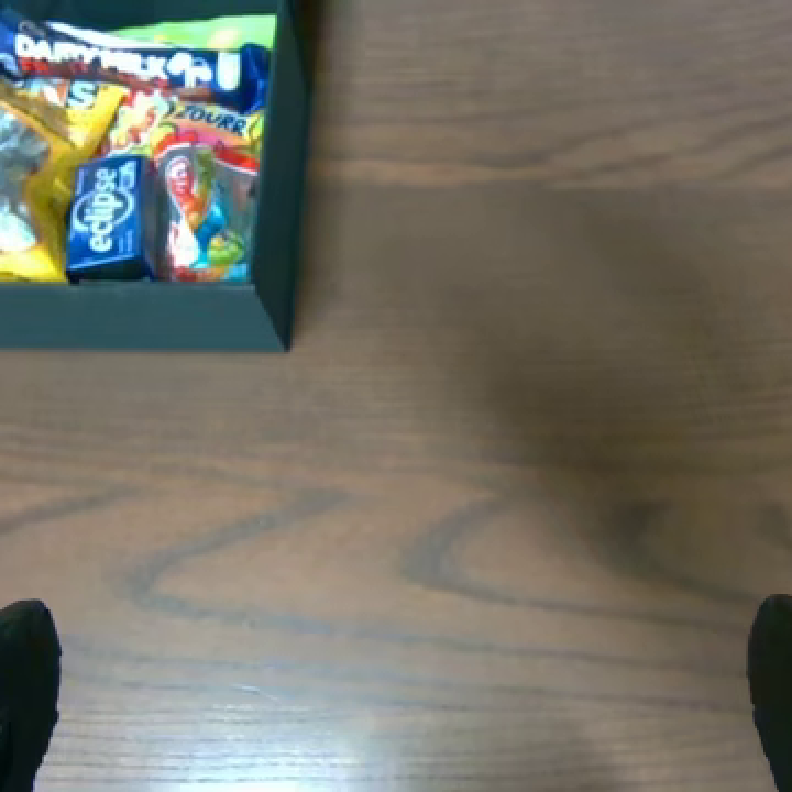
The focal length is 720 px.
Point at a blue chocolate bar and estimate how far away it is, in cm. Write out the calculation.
Pixel: (115, 216)
Edge pixels: (69, 218), (159, 218)
Span in pixels = 159 - 69 = 90 px
Actual span: about 4.3 cm
Distance from the camera = focal length * actual span / span in pixels = 720 * 4.3 / 90 = 34.4 cm
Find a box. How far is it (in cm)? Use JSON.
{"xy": [104, 315], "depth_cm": 34.0}
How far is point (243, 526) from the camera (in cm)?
35.1
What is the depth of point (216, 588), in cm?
34.2
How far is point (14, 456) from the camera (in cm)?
36.7
